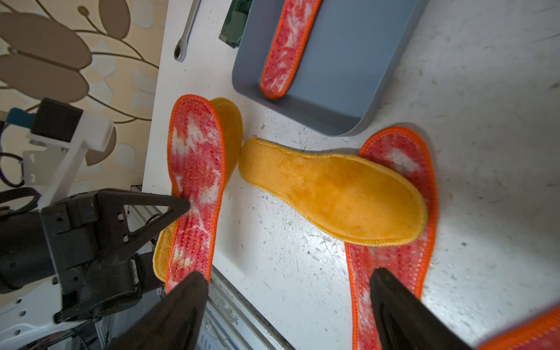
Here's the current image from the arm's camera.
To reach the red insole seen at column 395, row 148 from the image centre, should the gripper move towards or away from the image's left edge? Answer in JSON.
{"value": "away from"}
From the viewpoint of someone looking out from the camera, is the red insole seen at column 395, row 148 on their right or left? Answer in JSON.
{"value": "right"}
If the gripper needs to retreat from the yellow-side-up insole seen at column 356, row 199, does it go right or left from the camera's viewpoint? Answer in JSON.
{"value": "left"}
